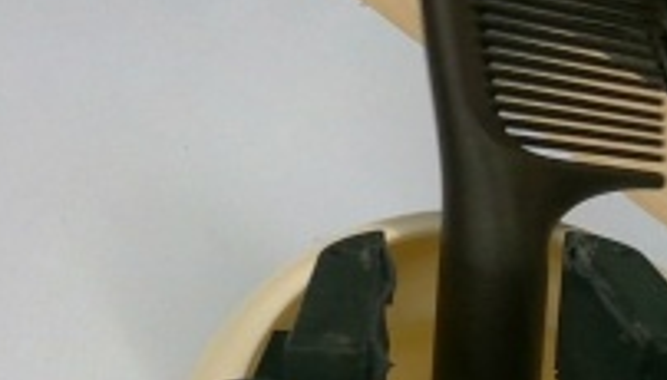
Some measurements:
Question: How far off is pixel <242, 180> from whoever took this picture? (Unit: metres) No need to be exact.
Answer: 0.28

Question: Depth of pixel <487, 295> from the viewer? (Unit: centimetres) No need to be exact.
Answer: 9

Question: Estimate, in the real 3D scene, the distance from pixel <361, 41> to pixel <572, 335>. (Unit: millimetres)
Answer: 279

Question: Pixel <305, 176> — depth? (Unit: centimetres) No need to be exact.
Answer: 29

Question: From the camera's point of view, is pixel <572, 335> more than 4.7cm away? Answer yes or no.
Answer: Yes.

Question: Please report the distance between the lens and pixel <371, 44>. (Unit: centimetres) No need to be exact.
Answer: 35

